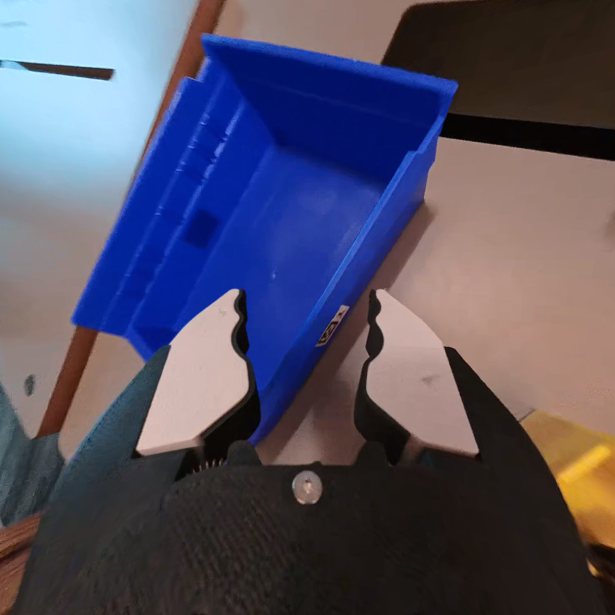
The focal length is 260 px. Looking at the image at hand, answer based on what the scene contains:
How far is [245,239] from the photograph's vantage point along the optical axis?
29.9 centimetres

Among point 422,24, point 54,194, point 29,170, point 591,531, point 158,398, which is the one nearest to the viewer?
point 158,398

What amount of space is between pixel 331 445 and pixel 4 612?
28.38 inches

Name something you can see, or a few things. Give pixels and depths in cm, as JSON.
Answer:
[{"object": "yellow bin", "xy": [579, 459], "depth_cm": 11.2}, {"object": "empty blue bin", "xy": [299, 216], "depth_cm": 27.0}]

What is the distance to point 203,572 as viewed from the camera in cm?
4.0

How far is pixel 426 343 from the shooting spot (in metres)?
0.091

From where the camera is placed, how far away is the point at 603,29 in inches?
7.15

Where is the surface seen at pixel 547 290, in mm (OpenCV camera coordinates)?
(169, -12, 181)

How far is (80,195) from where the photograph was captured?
0.429 m

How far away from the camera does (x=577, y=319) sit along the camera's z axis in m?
0.173

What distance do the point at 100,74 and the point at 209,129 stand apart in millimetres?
399

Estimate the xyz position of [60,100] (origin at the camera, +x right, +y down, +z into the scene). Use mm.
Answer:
(-478, -400, 500)

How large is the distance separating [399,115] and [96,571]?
0.707 feet

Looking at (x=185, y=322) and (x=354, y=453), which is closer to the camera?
(x=354, y=453)

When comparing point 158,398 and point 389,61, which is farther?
point 389,61

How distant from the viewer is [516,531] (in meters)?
0.047

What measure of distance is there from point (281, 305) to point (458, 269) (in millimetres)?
163

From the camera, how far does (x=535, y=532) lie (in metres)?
0.047
